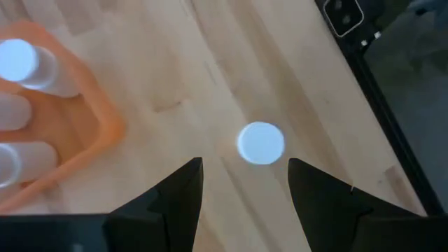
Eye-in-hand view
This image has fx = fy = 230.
Input: In your own frame, how far and which ways do you need to move to touch the bottle at pixel (30, 66)? Give it in mm.
Output: left: 174mm, up: 40mm and forward: 97mm
Input: Determine the left-right offset of the orange basket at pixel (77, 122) from the fingertips. Give it in mm.
Output: left: 181mm
Input: How far is the orange basket in front of your fingers, counting only the direction they point? Give it in mm.
Output: approximately 148mm
Input: how much further forward from the jaw tips to the white cap at pixel (260, 141)
Give it in mm.
Output: approximately 87mm
Input: For alignment with the white cap at pixel (260, 141), what lateral step should the arm take? Give it in mm.
Output: right: 20mm
